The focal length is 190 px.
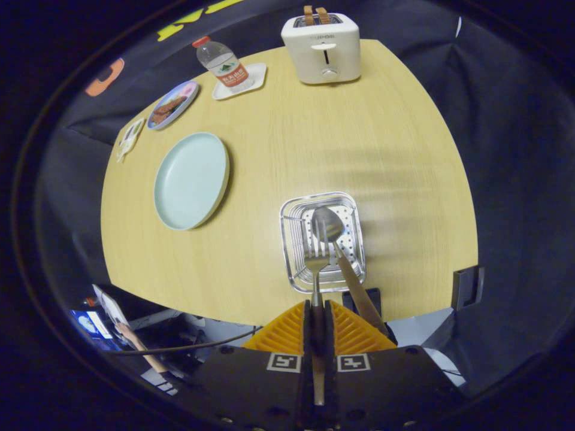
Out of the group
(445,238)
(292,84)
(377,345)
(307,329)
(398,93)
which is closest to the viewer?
(377,345)

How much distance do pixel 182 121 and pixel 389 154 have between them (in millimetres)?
518

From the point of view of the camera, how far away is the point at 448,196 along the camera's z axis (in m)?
0.23

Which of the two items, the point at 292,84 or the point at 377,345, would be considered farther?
the point at 292,84

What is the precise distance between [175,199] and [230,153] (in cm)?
16.5

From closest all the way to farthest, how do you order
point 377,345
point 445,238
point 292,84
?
point 377,345, point 445,238, point 292,84

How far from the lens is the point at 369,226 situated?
0.849ft

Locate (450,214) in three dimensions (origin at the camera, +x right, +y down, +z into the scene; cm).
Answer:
(25.1, -0.3, 22.3)

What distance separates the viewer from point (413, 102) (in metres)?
0.25

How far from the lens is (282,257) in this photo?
289mm

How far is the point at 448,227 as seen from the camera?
22.1cm

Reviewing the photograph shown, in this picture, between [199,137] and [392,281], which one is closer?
[392,281]

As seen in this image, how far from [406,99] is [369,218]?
293 mm

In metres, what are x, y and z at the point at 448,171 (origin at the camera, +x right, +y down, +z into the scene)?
(0.264, -0.089, 0.231)

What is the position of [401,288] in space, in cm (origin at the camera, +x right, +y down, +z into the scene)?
(16.2, 12.5, 22.9)

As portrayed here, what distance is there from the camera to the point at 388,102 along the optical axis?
0.881 feet

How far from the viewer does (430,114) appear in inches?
9.58

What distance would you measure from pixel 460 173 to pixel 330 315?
331 mm

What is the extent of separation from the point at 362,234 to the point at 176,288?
0.40 metres

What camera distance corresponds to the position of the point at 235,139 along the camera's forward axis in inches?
13.66

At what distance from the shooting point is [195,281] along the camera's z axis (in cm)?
33.3

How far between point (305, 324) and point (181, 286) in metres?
0.36

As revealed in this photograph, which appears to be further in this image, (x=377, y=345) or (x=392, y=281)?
(x=392, y=281)
